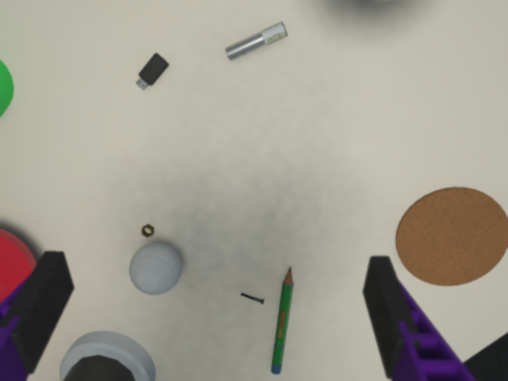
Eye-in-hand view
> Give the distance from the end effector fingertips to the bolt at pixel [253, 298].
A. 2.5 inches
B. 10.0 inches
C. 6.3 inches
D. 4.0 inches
B
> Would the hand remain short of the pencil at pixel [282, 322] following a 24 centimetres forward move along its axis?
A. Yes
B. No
B
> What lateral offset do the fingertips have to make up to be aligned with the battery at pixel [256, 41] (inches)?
right: 0.5 inches
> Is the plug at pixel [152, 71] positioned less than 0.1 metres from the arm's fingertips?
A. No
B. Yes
A
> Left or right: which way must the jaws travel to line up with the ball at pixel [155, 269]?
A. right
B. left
B
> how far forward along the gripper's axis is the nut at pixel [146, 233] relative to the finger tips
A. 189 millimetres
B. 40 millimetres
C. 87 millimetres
A
